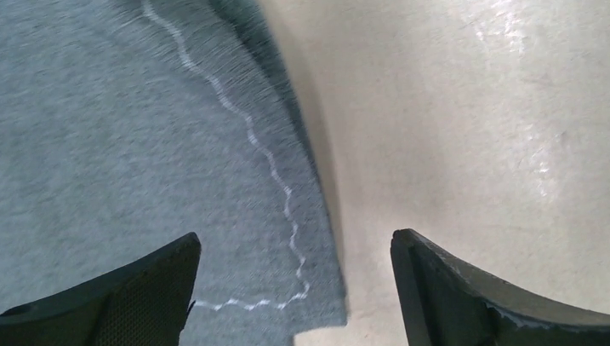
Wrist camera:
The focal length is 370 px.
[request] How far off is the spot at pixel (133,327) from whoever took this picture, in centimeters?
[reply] Close to 9.8 centimeters.
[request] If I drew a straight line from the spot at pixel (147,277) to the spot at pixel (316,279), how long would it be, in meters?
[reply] Somewhere around 0.114 meters.
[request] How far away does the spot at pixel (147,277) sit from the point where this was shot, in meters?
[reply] Close to 0.106 meters.
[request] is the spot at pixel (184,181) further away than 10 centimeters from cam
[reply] Yes.
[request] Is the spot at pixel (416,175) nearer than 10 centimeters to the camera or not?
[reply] No.
